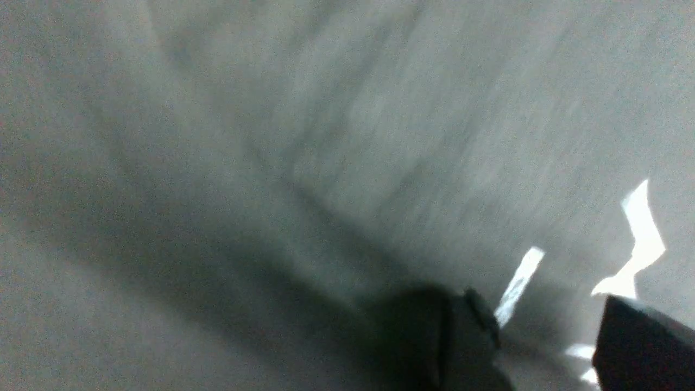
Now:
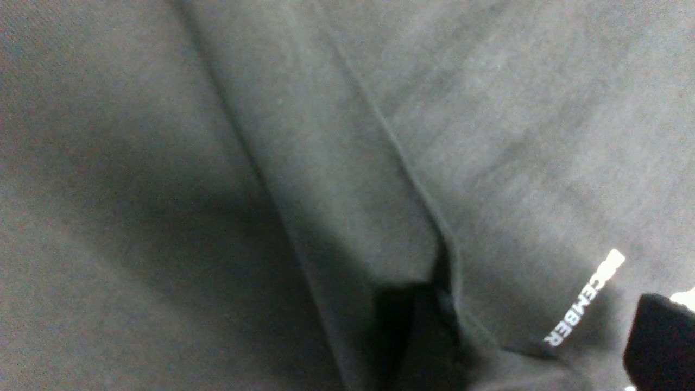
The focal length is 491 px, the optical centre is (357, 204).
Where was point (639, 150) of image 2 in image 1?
[533, 156]
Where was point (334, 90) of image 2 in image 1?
[247, 152]
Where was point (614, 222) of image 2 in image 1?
[522, 224]
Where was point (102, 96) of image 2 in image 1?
[55, 190]
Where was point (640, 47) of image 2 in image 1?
[515, 66]
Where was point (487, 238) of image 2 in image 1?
[405, 257]
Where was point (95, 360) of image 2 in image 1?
out of view
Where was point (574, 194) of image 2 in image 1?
[478, 205]
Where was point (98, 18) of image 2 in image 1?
[42, 127]
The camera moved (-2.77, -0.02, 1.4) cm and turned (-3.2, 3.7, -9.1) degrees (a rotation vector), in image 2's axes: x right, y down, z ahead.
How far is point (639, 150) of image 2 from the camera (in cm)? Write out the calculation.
Same point in image 1: (533, 156)
Lens distortion: small
Corrected for the turn = (533, 156) rotated by (3.2, -3.7, 9.1) degrees = (506, 155)
Parallax in x = 506 - 639 = -133 px
Pixels from centre = 506 - 357 = 149 px
Depth = (focal length * move right - pixels from centre * move ahead) / parallax = (491 * (-2.77) - 149 * 1.4) / (-133) = (-1360.07 - 208.6) / (-133) = -1568.67 / (-133) = 11.8 cm
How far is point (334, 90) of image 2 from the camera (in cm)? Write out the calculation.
Same point in image 1: (247, 152)
Lens distortion: small
Corrected for the turn = (247, 152) rotated by (3.2, -3.7, 9.1) degrees = (224, 103)
Parallax in x = 224 - 334 = -110 px
Pixels from centre = 224 - 357 = -133 px
Depth = (focal length * move right - pixels from centre * move ahead) / parallax = (491 * (-2.77) - (-133) * 1.4) / (-110) = (-1360.07 - (-186.2)) / (-110) = -1173.87 / (-110) = 10.7 cm
